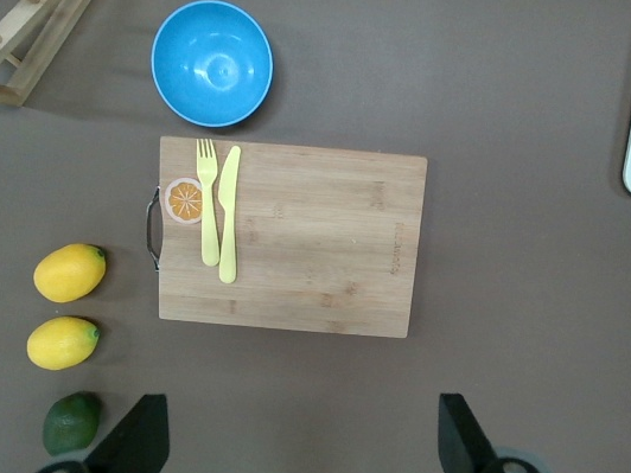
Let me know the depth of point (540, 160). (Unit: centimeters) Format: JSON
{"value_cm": 56.6}
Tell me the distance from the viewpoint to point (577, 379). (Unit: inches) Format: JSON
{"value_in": 24.4}
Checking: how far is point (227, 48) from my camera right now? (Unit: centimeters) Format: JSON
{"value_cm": 54.1}
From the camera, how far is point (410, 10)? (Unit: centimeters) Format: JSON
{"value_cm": 53.9}
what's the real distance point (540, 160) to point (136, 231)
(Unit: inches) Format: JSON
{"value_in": 20.6}
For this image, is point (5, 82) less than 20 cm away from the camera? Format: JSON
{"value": false}
